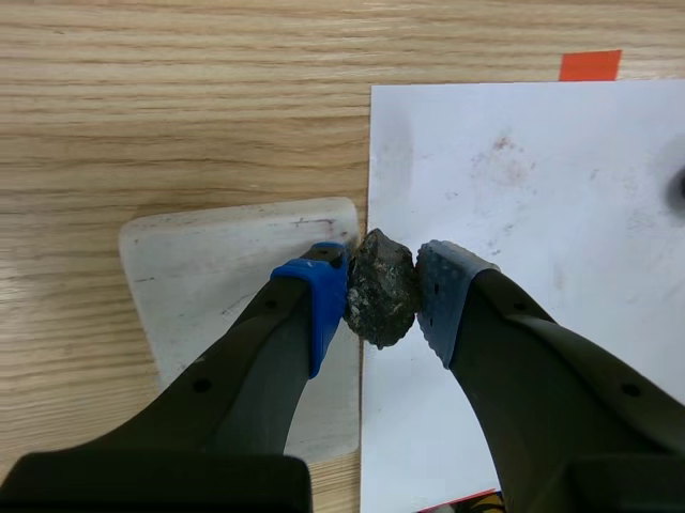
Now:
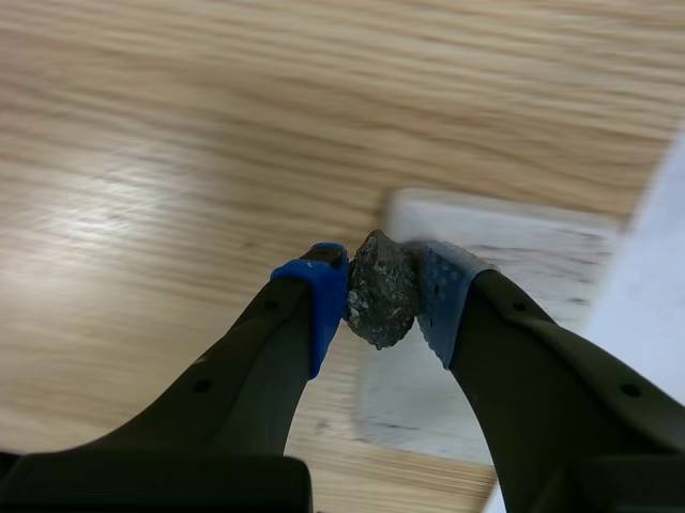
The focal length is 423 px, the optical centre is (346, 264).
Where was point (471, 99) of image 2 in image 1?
[167, 115]
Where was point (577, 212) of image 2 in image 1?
[314, 199]
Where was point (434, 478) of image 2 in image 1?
hidden
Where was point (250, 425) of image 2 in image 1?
on the gripper
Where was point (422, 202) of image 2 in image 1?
[151, 230]
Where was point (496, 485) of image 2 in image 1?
[362, 468]
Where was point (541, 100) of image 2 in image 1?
[237, 103]
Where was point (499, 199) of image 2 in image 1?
[239, 205]
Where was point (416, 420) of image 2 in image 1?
hidden
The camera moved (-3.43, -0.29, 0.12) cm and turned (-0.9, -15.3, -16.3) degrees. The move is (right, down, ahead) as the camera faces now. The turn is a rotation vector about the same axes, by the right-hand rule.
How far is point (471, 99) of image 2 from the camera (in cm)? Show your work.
Match in image 1: (167, 115)
Lens distortion: small
With the camera's turn undone = (167, 115) rotated by (0.9, 15.3, 16.3) degrees = (333, 90)
Parallax in x = 333 - 471 = -138 px
Pixels from centre = 333 - 346 = -13 px
Depth = (focal length * move right - pixels from centre * move ahead) / parallax = (423 * (-3.43) - (-13) * 0.12) / (-138) = (-1450.89 - (-1.56)) / (-138) = -1449.33 / (-138) = 10.5 cm
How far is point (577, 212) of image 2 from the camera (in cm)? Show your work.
Match in image 1: (314, 199)
Lens distortion: small
With the camera's turn undone = (314, 199) rotated by (0.9, 15.3, 16.3) degrees = (448, 201)
Parallax in x = 448 - 577 = -129 px
Pixels from centre = 448 - 346 = 102 px
Depth = (focal length * move right - pixels from centre * move ahead) / parallax = (423 * (-3.43) - 102 * 0.12) / (-129) = (-1450.89 - 12.24) / (-129) = -1463.13 / (-129) = 11.3 cm
